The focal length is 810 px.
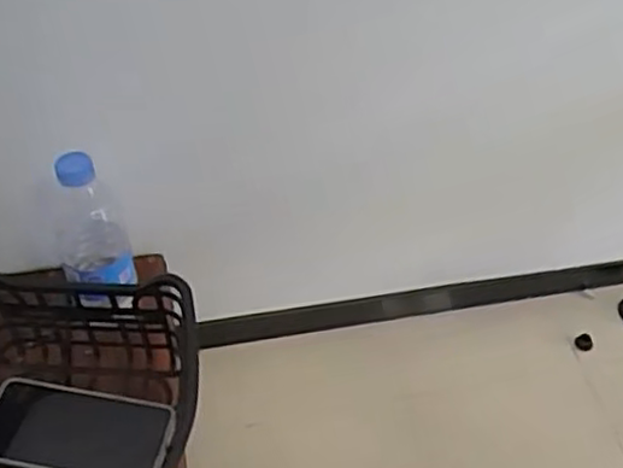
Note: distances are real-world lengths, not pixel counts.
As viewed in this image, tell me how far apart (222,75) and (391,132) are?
7.73 inches

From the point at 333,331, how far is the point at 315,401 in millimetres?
132

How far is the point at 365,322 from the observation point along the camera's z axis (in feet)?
3.504

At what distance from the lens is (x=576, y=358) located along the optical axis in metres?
1.031

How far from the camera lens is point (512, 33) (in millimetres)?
697

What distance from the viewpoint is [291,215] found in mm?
887

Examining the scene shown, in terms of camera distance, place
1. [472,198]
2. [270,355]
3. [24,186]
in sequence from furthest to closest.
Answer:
[270,355]
[472,198]
[24,186]

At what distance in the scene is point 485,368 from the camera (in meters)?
0.982

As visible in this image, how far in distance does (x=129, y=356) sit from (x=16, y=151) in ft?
0.720

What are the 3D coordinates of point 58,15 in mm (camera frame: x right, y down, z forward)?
(-183, -158, 592)

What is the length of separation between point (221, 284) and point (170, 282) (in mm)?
269

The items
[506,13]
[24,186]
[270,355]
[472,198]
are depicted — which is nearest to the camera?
[506,13]

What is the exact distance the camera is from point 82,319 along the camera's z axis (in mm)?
733

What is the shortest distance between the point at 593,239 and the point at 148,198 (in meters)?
0.565

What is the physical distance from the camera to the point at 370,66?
0.691 meters

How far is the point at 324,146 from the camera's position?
80.1cm

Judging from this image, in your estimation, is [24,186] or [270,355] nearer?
[24,186]

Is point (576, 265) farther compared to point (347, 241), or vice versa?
point (576, 265)

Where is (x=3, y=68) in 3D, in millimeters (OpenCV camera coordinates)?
(-252, -135, 672)

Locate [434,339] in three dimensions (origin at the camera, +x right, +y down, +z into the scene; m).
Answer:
(0.154, 0.132, 1.006)

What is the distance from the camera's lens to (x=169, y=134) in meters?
0.752

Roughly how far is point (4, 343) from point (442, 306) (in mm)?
557
